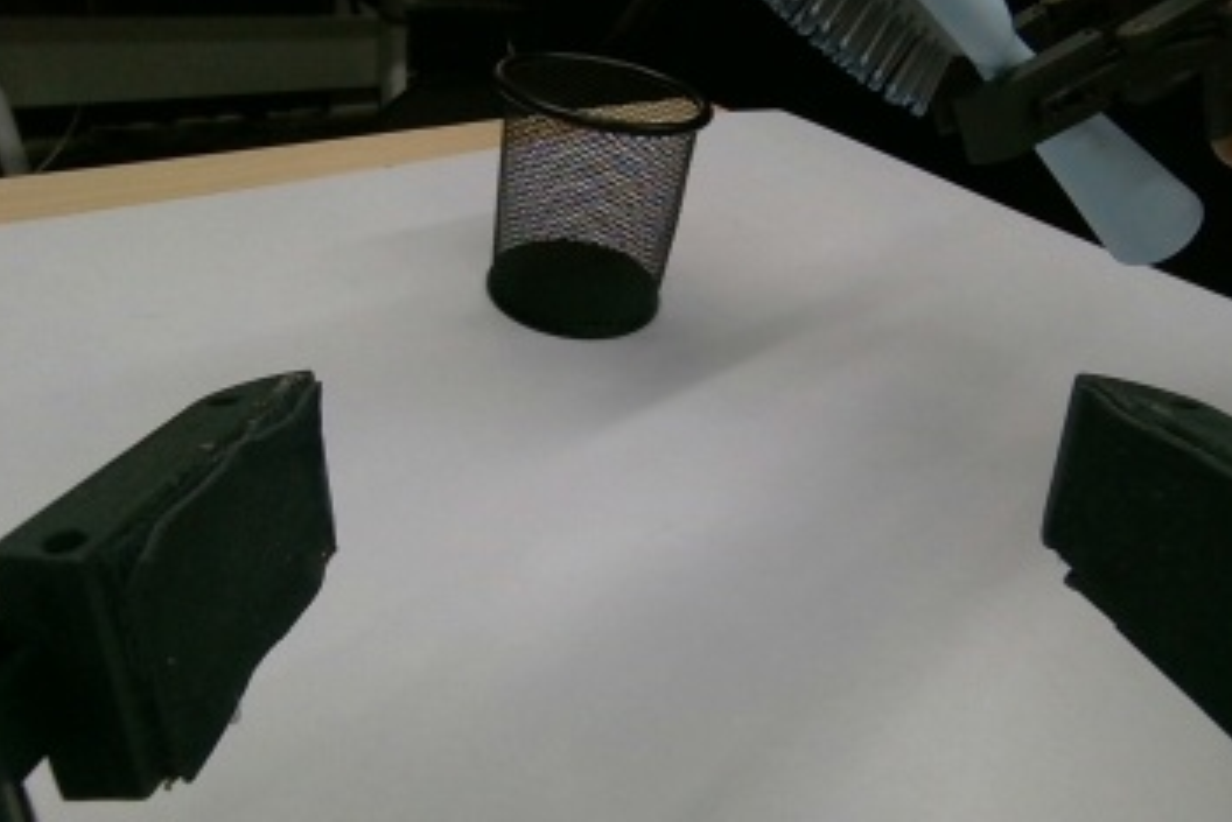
Is the cup seen at (600, 120) narrow enough to fit between gripper fingers that open to 30 mm? True or false?
False

Which direction, right or left, would a robot push the cup seen at (600, 120) to get it to the brush seen at (890, 26)?
Right

